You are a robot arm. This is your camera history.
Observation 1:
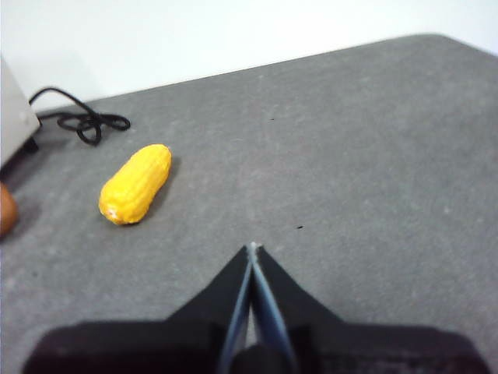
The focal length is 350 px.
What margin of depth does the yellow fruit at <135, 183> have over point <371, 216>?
Depth difference is 1.8 inches.

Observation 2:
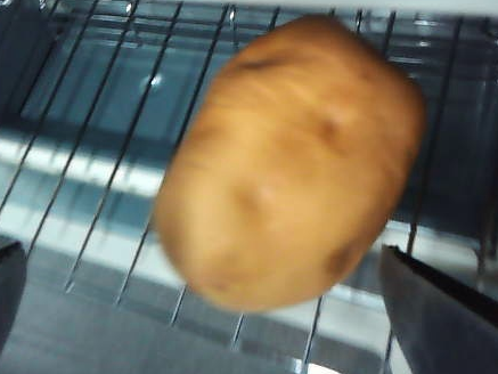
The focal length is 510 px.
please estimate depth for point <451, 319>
Close to 4.2 inches.

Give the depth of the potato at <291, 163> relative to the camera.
Approximately 4.7 inches.

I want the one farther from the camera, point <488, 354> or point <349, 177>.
Point <349, 177> lies farther out.

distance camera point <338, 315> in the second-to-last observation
It's 9.3 inches away.

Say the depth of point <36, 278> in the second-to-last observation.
The camera is 12.6 inches from point <36, 278> in the second-to-last observation.

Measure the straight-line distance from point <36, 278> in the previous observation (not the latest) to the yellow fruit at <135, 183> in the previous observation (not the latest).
About 4.8 inches, straight-line.

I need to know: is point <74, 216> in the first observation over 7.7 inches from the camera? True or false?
True.

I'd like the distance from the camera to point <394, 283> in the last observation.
The depth is 5.1 inches.

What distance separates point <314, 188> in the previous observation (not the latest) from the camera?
Approximately 14.1 inches.

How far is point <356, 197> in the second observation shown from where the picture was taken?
I'd say 4.9 inches.

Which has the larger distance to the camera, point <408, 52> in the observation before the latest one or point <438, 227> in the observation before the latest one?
My answer is point <408, 52> in the observation before the latest one.

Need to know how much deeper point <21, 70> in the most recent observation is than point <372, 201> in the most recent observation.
Roughly 6.1 inches.

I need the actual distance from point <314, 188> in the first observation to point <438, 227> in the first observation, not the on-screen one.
Roughly 4.6 inches in a straight line.

